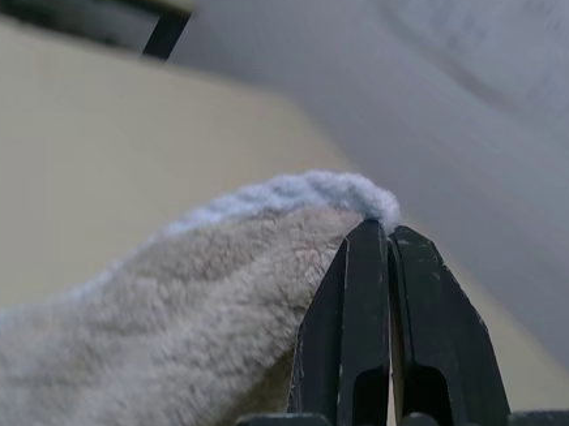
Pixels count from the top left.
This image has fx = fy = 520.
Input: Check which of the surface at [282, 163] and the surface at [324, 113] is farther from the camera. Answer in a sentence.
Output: The surface at [324, 113] sits farther back.
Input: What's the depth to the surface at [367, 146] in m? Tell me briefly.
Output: 1.52 m from the camera.
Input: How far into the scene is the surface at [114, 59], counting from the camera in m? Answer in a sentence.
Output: That's 0.84 m.
